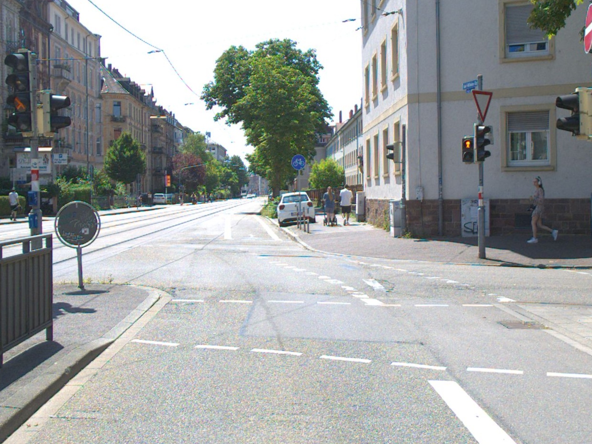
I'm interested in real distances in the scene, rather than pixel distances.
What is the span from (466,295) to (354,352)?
4728 mm

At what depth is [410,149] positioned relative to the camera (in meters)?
23.3

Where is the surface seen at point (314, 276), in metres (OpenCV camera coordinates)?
(0.35, 0.95, 14.23)

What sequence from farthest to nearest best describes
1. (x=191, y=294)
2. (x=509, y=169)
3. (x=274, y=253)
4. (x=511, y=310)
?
1. (x=509, y=169)
2. (x=274, y=253)
3. (x=191, y=294)
4. (x=511, y=310)

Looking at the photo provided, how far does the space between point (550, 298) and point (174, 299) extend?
5567 millimetres

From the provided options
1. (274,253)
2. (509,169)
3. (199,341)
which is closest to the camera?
(199,341)

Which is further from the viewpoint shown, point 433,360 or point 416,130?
point 416,130

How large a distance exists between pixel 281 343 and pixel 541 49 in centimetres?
2151

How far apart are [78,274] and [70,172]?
2278 inches

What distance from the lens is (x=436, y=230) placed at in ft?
76.0

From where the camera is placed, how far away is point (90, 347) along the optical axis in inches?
289

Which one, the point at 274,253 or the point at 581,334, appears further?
the point at 274,253

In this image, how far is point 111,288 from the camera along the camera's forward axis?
11719 mm

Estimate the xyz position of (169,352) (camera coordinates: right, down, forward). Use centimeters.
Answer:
(-123, 122, 758)

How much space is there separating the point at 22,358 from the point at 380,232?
20.4 meters

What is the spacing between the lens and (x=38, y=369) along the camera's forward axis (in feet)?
20.8

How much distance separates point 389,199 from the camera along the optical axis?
2707 centimetres

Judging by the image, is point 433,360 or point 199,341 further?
point 199,341

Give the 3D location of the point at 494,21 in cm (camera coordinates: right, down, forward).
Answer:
(577, -556, 2240)

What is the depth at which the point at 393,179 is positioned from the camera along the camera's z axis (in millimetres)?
26678

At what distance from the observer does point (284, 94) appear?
171ft

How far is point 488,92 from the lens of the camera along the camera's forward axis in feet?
73.9

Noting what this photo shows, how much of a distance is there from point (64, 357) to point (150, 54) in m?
18.5
